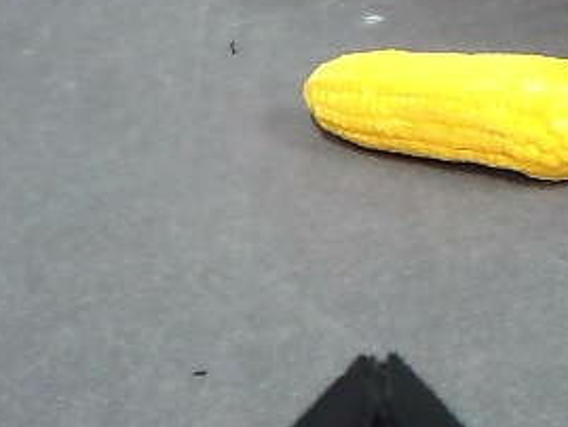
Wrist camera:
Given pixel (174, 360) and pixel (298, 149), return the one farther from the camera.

pixel (298, 149)

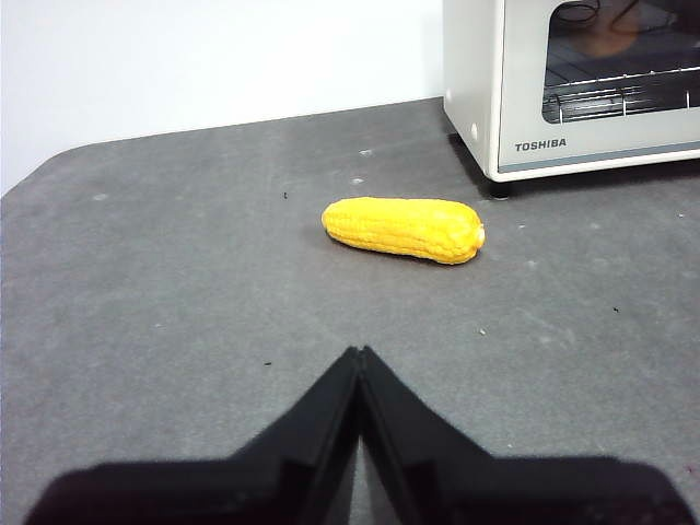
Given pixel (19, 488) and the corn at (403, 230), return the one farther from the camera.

corn at (403, 230)

